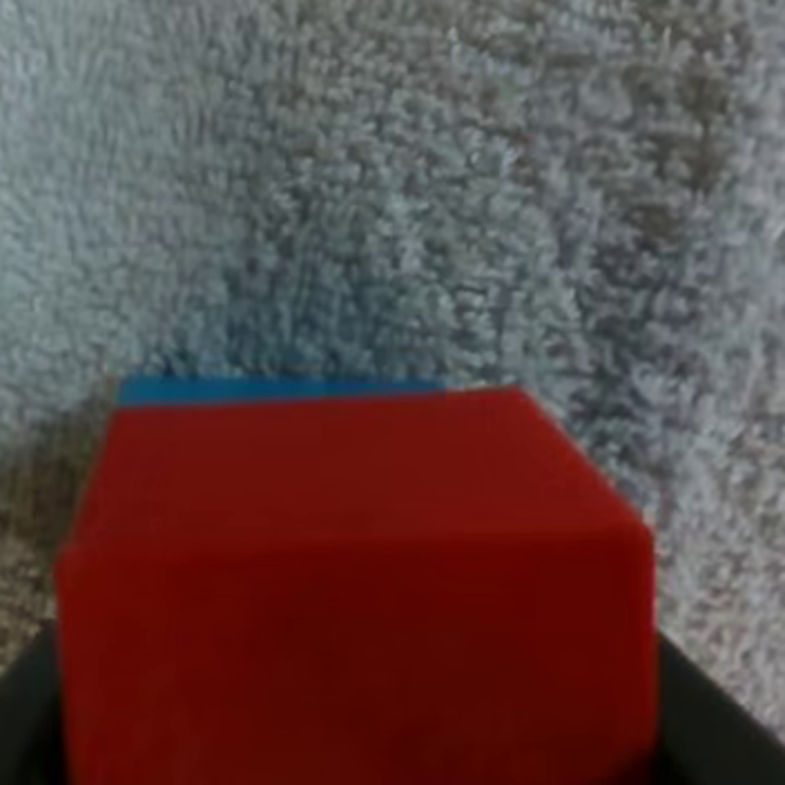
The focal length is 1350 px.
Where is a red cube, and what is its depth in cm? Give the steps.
Pixel: (355, 625)
Edges: (59, 614), (654, 614)
Span in the image = 654 - 59 = 595 px
True span: about 3.7 cm
Distance = focal length * true span / span in the image = 1350 * 3.7 / 595 = 8.4 cm
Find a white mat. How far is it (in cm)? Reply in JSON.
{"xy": [429, 45], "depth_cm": 16.7}
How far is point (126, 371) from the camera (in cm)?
16.9
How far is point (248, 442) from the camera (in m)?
0.109
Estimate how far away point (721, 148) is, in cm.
17.1
